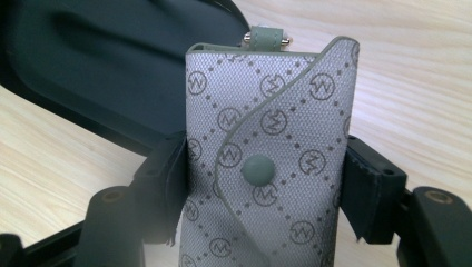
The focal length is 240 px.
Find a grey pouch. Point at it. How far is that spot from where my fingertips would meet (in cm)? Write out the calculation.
Where the fingertips would meet: at (254, 147), depth: about 11.2 cm
Grey pouch: at (267, 161), depth: about 7.7 cm
Ahead = object depth - fingertip depth = 7.7 - 11.2 = -3.5 cm
Right of the fingertips: about 0.1 cm
Down from the fingertips: about 0.3 cm
Distance = sqrt(ahead^2 + right^2 + down^2) = sqrt((-3.5)^2 + 0.1^2 + 0.3^2) = 3.5 cm
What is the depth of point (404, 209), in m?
0.065
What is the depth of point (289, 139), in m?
0.076
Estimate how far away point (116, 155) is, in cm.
24.1
